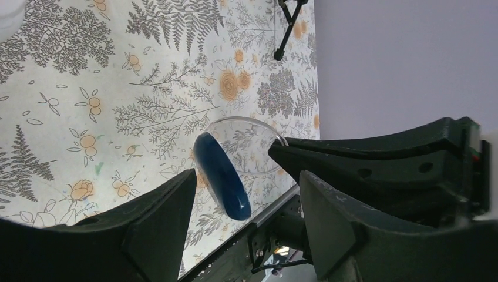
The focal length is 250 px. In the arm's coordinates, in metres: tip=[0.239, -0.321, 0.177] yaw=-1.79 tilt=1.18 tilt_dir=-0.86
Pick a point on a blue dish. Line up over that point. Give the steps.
Blue dish: at (213, 161)
Spot straight below the gripper: (107, 159)
Error right in the image ≈ 0.008 m
Error up in the image ≈ 0.005 m
Image right, in the arm's axes = (cos(yaw), sin(yaw)) = (cos(-1.79), sin(-1.79)) = (-0.217, -0.976)
Image up, in the arm's axes = (-sin(yaw), cos(yaw)) = (0.976, -0.217)
Move = error right · image right + error up · image up = 0.008 · (-0.217, -0.976) + 0.005 · (0.976, -0.217) = (0.003, -0.009) m
Target = tip + move = (0.239, -0.321) + (0.003, -0.009) = (0.242, -0.330) m
Distance to move = √(0.003² + (-0.009)²) = 0.009 m
Already lined up (within 0.02 m)? 0.009 < 0.02, so yes
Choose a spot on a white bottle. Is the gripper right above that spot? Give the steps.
White bottle: at (16, 16)
Spot straight below the gripper: (107, 159)
Error right in the image ≈ -0.065 m
Error up in the image ≈ 0.112 m
Image right, in the arm's axes = (cos(yaw), sin(yaw)) = (cos(-1.79), sin(-1.79)) = (-0.217, -0.976)
Image up, in the arm's axes = (-sin(yaw), cos(yaw)) = (0.976, -0.217)
Move = error right · image right + error up · image up = -0.065 · (-0.217, -0.976) + 0.112 · (0.976, -0.217) = (0.123, 0.039) m
Target = tip + move = (0.239, -0.321) + (0.123, 0.039) = (0.362, -0.282) m
Distance to move = √(0.123² + 0.039²) = 0.129 m
Lined up (within 0.02 m)? 0.129 ≥ 0.02, so no
